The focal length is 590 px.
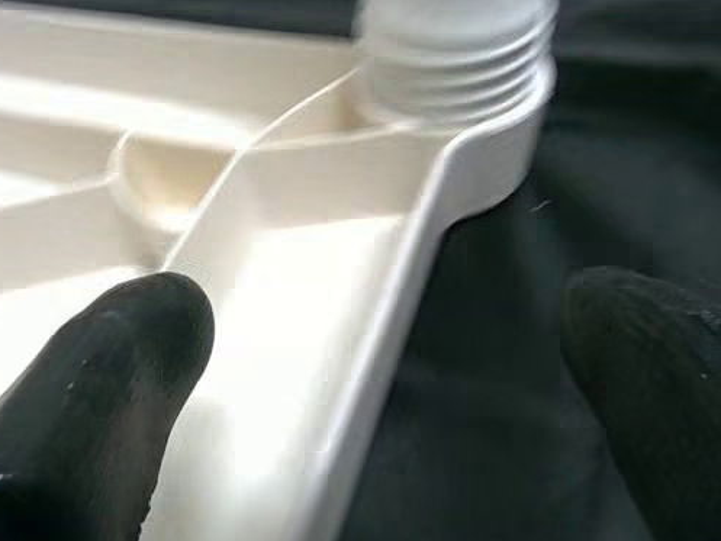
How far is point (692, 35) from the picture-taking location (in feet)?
0.717

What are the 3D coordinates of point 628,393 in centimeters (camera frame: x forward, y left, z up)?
(8.1, -3.7, -1.7)

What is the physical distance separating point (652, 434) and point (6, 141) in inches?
8.73

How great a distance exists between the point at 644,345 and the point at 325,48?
5.81 inches

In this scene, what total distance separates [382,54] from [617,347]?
0.384 feet

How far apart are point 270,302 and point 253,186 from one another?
0.038 meters

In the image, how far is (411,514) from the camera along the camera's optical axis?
12.9 centimetres

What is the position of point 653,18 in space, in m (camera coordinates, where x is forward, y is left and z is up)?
(0.226, -0.113, 0.098)

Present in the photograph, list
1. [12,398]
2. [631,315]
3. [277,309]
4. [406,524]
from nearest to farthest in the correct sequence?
[12,398]
[631,315]
[406,524]
[277,309]

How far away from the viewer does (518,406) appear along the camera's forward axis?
141 mm

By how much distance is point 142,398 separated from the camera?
0.234 feet

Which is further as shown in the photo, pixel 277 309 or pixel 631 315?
pixel 277 309

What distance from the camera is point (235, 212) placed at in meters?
0.173

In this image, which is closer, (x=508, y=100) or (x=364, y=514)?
(x=364, y=514)

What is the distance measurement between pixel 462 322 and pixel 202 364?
0.284 ft

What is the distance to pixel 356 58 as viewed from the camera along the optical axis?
18.6 centimetres

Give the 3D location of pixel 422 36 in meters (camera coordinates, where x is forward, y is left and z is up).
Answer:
(0.159, -0.017, 0.065)

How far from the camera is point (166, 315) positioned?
0.271ft

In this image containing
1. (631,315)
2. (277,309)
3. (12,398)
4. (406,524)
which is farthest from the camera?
(277,309)

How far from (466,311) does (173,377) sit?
0.100 m

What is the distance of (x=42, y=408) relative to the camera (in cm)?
5.9

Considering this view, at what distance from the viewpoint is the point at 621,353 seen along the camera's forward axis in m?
0.084

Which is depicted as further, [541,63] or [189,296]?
[541,63]
